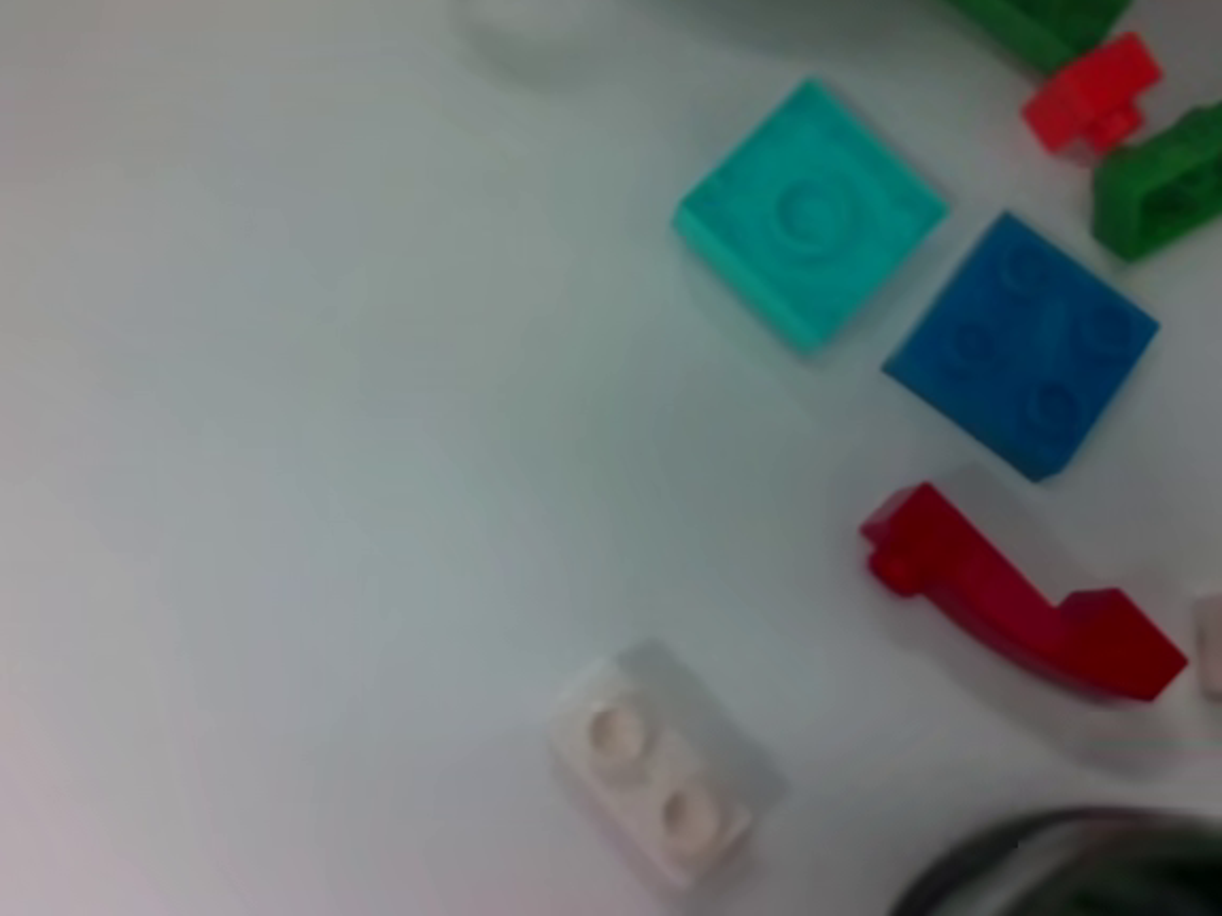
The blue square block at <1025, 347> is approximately 3.1 cm in width.
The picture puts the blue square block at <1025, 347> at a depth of 20.6 cm.
